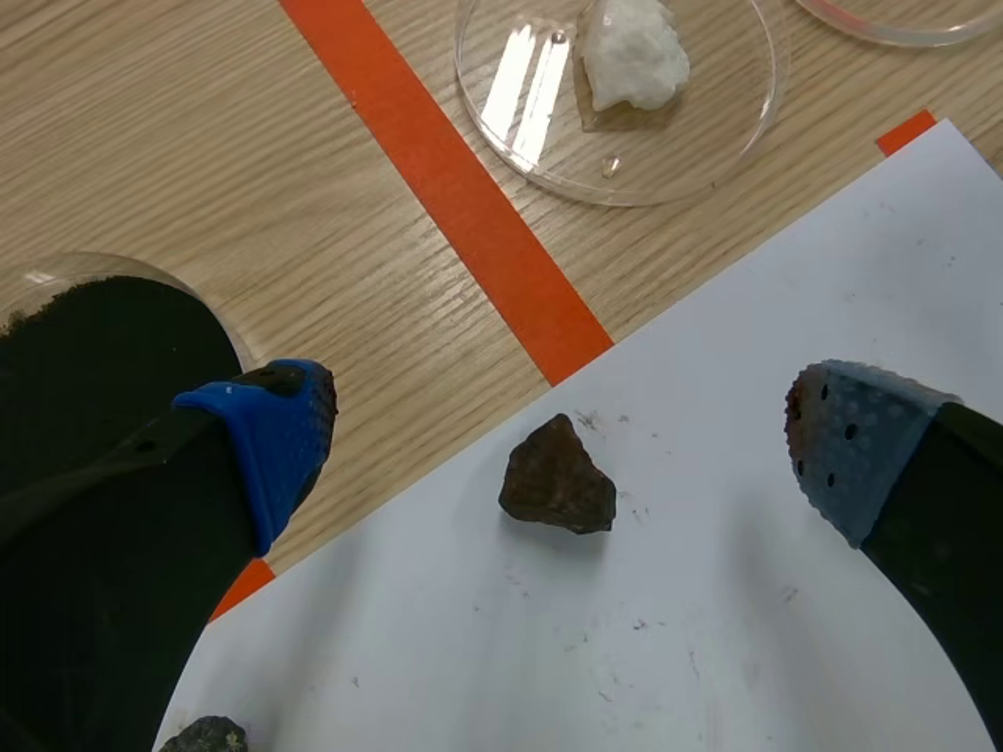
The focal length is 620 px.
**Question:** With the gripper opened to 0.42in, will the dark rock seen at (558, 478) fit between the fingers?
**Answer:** No

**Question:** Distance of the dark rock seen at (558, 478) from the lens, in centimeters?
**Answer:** 13.4cm, roughly.

